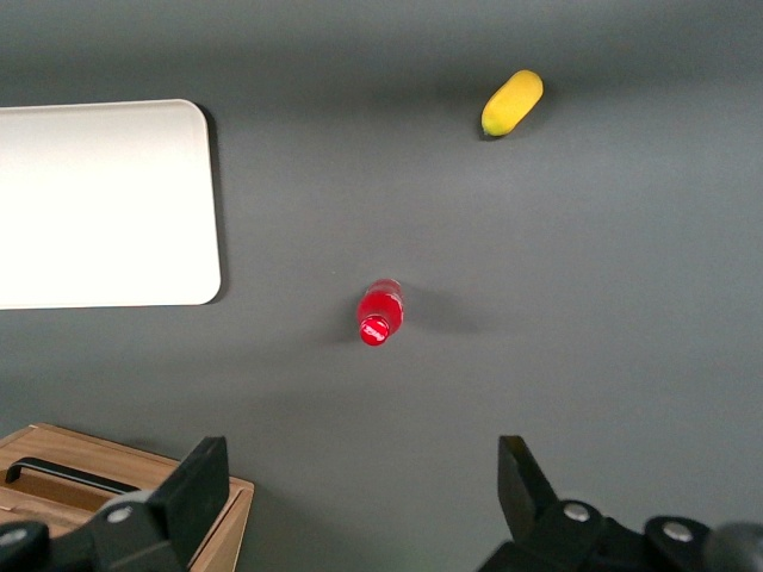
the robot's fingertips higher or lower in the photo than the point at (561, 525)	higher
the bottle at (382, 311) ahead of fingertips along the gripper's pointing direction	0.31 m
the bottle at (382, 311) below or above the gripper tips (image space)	above
